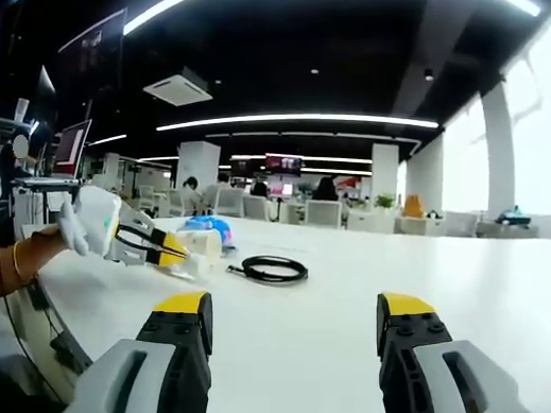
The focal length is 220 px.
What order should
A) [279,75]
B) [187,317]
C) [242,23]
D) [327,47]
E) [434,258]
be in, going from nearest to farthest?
[187,317] → [434,258] → [242,23] → [327,47] → [279,75]

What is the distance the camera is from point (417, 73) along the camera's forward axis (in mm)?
2668

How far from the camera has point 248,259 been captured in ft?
1.51

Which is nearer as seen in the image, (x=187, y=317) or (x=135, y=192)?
(x=187, y=317)

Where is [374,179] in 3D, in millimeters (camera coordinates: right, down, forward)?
(2395, -632, 5091)

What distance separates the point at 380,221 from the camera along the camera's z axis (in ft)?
11.21

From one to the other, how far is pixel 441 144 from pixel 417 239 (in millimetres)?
4592

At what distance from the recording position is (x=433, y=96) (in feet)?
10.21

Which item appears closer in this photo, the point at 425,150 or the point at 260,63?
the point at 260,63

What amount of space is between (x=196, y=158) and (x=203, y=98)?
179.6 centimetres

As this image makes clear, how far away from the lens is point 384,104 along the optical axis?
384.5 cm

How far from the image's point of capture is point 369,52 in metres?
2.51

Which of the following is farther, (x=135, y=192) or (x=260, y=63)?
(x=135, y=192)

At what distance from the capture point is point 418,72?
2638mm

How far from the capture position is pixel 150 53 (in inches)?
102.10

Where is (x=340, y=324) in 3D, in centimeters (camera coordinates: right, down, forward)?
(7.8, 14.9, 24.7)

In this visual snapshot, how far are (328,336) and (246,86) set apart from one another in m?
4.37

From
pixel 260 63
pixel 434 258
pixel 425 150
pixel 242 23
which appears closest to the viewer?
pixel 434 258

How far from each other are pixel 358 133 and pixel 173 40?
15.133 feet

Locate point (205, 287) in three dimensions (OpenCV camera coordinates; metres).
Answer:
(-0.113, 0.129, 0.333)

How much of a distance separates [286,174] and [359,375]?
17.299ft

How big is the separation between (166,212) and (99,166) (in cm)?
327.7

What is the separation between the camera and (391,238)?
0.94 metres
